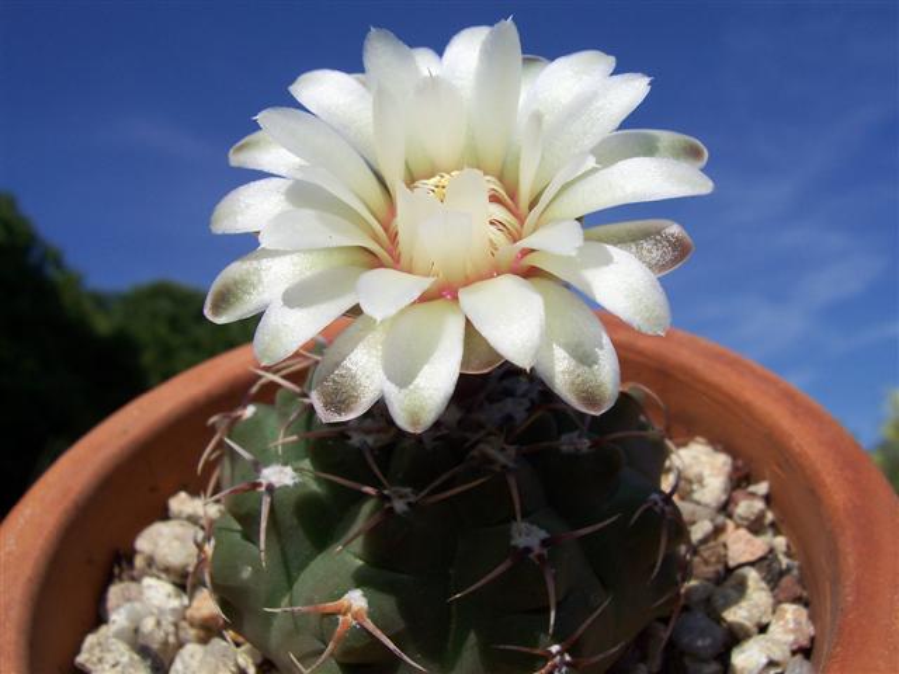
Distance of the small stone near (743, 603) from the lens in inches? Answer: That's 7.5 in.
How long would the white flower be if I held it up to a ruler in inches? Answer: It's 1.9 in long.
